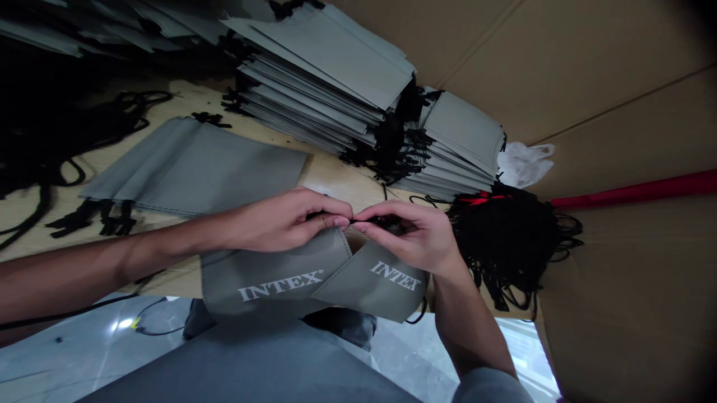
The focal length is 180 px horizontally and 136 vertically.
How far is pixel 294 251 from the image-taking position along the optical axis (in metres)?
0.20

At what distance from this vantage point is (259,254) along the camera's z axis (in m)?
0.20

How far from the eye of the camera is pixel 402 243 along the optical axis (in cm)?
18.3

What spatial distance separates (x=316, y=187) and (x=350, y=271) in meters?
0.18

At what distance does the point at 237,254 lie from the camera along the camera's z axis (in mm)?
207

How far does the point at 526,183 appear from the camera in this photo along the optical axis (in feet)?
1.52

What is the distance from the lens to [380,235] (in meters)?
0.19

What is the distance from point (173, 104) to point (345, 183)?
1.015ft

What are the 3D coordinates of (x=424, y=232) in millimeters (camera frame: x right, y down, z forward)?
(68, 39, 175)

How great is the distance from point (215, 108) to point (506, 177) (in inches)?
26.56

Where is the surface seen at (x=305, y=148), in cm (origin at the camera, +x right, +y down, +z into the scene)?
(-9.3, -13.2, 32.1)

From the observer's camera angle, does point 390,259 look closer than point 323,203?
No

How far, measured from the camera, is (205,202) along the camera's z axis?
0.743 ft

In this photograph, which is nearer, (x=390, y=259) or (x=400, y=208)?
(x=400, y=208)

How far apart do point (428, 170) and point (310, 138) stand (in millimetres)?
210

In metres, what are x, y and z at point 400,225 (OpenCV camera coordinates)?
(0.052, 0.036, 0.207)

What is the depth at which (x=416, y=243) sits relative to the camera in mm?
179

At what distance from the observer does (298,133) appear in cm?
28.8

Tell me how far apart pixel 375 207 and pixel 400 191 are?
0.19 metres

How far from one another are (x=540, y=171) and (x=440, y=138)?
35.0 centimetres
